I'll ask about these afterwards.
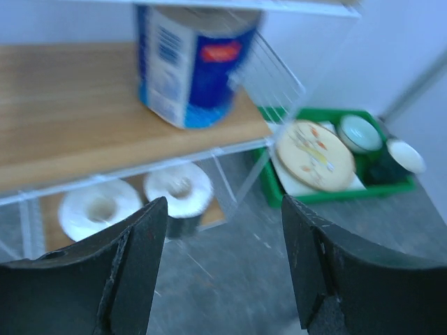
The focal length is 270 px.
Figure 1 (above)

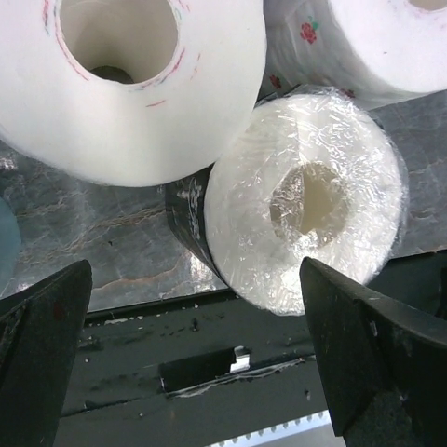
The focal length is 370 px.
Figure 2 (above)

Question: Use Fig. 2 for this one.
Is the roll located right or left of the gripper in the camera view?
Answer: left

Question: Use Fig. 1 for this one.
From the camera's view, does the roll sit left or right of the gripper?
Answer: left

